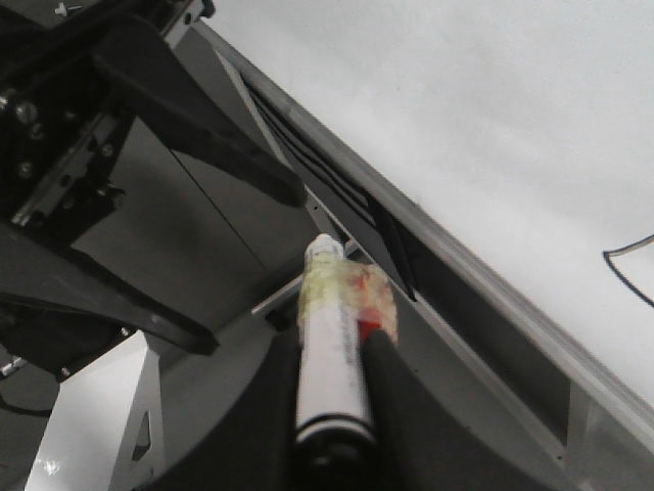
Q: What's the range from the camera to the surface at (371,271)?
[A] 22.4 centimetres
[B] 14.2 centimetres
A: B
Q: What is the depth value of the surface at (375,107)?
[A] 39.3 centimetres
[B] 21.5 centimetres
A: A
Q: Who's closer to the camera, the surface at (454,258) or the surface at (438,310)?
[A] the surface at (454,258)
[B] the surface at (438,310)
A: A
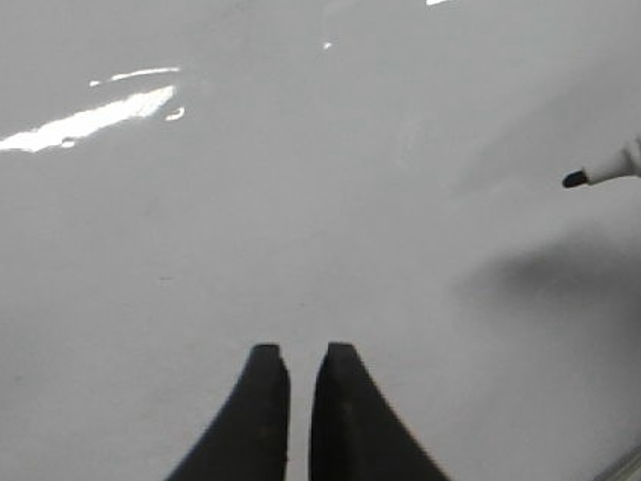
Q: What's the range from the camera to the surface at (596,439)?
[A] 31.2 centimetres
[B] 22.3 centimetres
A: A
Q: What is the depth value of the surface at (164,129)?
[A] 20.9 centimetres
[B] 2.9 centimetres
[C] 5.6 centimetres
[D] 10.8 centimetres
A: A
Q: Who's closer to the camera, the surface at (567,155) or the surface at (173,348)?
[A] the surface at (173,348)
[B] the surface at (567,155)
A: A
